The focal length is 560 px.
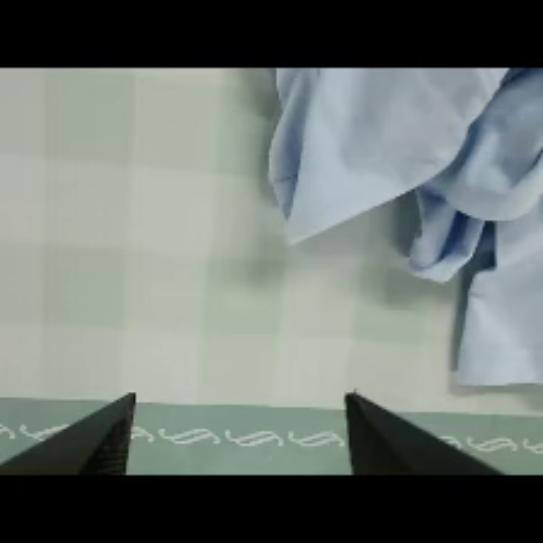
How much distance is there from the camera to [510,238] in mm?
288

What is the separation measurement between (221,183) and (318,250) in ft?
0.202

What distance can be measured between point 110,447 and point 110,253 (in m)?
0.133

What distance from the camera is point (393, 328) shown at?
0.308m

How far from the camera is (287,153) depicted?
267mm

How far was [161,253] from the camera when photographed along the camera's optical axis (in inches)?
11.03

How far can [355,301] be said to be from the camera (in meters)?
0.301

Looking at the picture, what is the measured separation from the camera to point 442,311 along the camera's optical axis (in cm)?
31.0

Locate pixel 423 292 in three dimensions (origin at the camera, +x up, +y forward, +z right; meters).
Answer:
(0.005, 0.305, 0.103)

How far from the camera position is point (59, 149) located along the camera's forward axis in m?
0.262

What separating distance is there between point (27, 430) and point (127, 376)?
59mm

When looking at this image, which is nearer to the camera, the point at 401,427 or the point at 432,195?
the point at 401,427

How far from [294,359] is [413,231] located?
0.307ft

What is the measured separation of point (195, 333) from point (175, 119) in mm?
107

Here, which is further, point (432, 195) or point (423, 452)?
point (432, 195)

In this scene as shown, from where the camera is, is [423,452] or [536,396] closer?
[423,452]

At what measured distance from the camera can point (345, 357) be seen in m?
0.309

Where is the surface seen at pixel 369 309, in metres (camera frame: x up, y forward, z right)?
(-0.004, 0.303, 0.073)

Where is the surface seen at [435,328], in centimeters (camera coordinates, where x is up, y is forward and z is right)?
(-1.5, 31.2, 11.2)

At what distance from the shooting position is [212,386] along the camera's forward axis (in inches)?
11.89

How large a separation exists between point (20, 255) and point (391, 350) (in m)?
0.202
